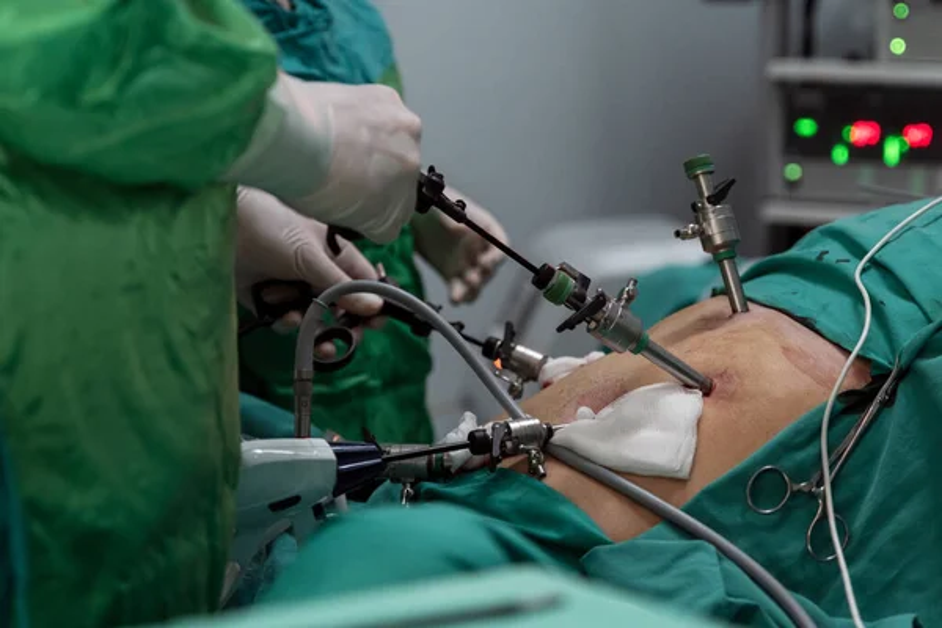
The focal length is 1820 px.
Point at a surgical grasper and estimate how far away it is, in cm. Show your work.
Pixel: (836, 468)
Edges: (771, 514), (901, 369)
Span in the image = sqrt((901 - 771)^2 + (514 - 369)^2) = 195 px
Real span ≈ 12.1 cm
Distance from the camera = focal length * real span / span in the image = 1820 * 12.1 / 195 = 112.9 cm
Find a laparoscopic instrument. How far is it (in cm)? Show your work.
Pixel: (346, 338)
Edges: (255, 303), (544, 363)
Span in the image = sqrt((544 - 255)^2 + (363 - 303)^2) = 295 px
Real span ≈ 22.1 cm
Distance from the camera = focal length * real span / span in the image = 1820 * 22.1 / 295 = 136.3 cm
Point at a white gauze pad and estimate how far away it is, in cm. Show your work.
Pixel: (639, 432)
Edges: (554, 443), (696, 424)
Span in the image = sqrt((696 - 554)^2 + (443 - 424)^2) = 143 px
Real span ≈ 8.9 cm
Distance from the camera = focal length * real span / span in the image = 1820 * 8.9 / 143 = 113.3 cm
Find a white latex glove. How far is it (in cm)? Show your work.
Pixel: (336, 154)
Edges: (258, 126), (416, 184)
Span in the image = sqrt((416 - 258)^2 + (184 - 126)^2) = 168 px
Real span ≈ 9.8 cm
Distance from the camera = focal length * real span / span in the image = 1820 * 9.8 / 168 = 106.2 cm
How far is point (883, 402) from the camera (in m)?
1.148
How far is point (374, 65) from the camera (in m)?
1.530
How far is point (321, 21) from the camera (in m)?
1.480
